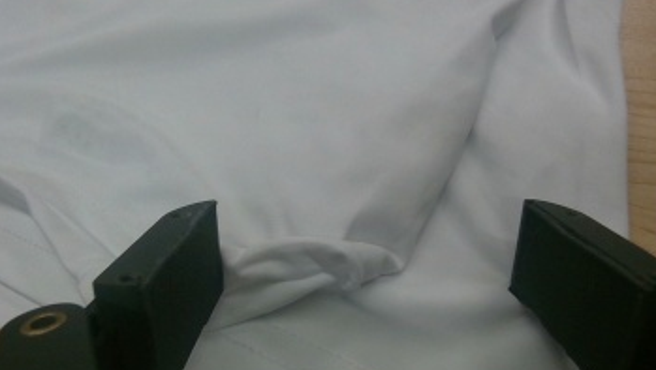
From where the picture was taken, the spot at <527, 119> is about 10.7 cm away.
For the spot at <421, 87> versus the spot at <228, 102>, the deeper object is the spot at <228, 102>.
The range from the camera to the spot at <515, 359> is 8.0 cm.
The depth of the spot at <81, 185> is 12.6 cm.
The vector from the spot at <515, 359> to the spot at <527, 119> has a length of 6.1 cm.
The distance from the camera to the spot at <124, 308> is 6.2 cm.
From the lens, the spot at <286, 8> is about 15.9 cm away.
